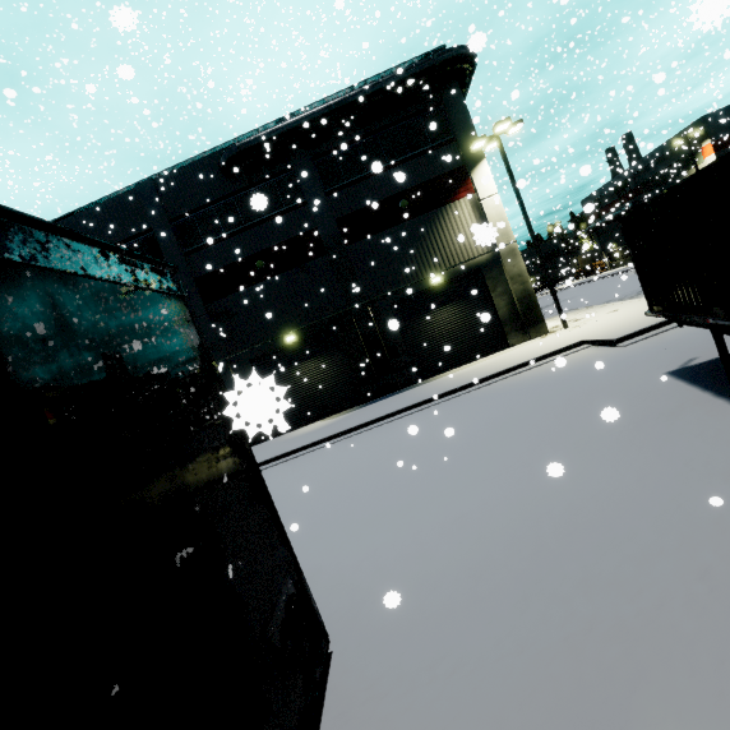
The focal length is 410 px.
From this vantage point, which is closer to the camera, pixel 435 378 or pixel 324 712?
pixel 324 712

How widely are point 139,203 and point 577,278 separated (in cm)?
6520

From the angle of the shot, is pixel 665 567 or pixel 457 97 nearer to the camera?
pixel 665 567

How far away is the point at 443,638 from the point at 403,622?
0.60 metres

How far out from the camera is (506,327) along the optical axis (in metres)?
21.0

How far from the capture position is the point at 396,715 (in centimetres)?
347

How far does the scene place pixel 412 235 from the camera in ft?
68.6

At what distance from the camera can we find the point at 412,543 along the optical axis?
6.20m

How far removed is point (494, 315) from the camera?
21.3 m

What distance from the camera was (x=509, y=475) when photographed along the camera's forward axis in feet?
23.6

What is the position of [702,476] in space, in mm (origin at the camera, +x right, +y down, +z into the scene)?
(4212, 1397, 5083)

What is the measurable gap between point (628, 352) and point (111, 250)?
13599mm

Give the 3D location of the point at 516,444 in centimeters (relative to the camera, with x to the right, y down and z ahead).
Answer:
(315, 167, 848)

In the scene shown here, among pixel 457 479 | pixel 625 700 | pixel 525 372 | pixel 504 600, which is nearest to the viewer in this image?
pixel 625 700

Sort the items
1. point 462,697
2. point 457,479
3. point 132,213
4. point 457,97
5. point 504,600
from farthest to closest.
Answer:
point 132,213 → point 457,97 → point 457,479 → point 504,600 → point 462,697

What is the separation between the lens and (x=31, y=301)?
1.50 m

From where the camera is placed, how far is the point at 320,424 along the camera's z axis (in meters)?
20.1

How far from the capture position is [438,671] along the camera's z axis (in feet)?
12.2

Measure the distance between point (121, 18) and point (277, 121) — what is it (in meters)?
22.8

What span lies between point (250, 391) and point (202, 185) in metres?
23.7

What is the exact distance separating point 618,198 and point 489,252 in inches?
1731

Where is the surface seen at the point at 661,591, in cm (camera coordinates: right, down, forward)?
(269, 206, 368)

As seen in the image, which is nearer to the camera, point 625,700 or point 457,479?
point 625,700
